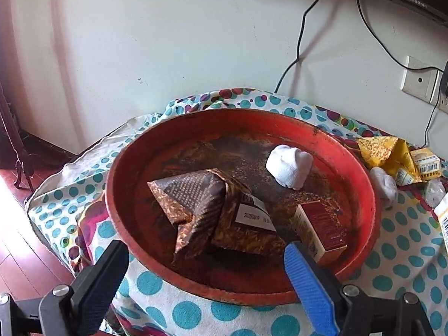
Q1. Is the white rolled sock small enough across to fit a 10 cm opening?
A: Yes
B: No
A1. A

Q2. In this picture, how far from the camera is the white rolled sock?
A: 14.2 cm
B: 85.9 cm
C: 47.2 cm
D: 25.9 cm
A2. D

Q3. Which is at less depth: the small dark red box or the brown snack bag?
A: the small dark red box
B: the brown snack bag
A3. B

